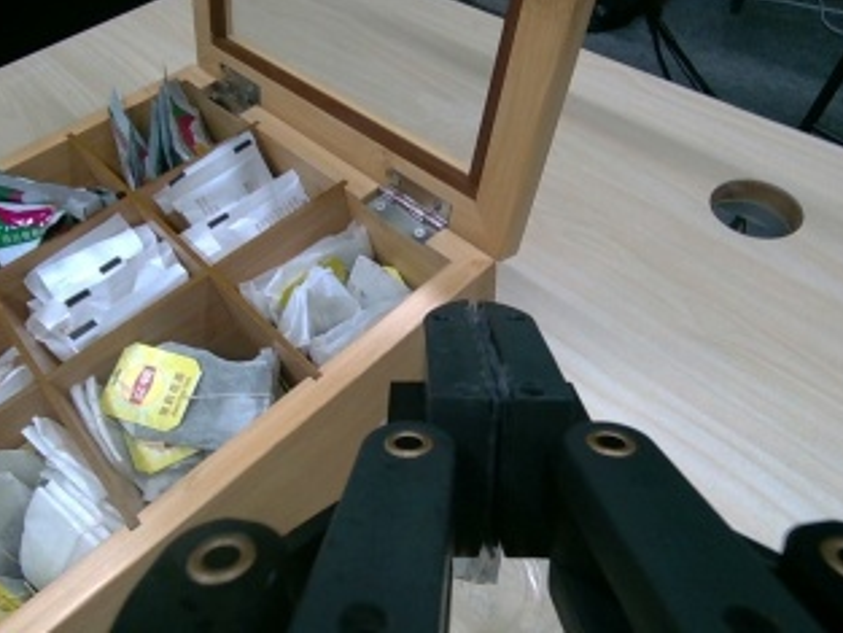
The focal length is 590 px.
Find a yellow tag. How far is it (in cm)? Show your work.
Position in the image: (154, 378)
Opposite edges: (112, 374), (188, 400)
Size in pixels = √((188 − 112)² + (400 − 374)²) = 80 px
Real size ≈ 3.1 cm
Depth = focal length × real size / size in pixels = 590 × 3.1 / 80 = 22.9 cm
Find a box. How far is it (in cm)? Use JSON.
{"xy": [356, 146], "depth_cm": 26.1}
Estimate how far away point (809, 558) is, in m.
0.05
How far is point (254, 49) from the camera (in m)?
0.30
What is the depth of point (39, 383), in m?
0.20
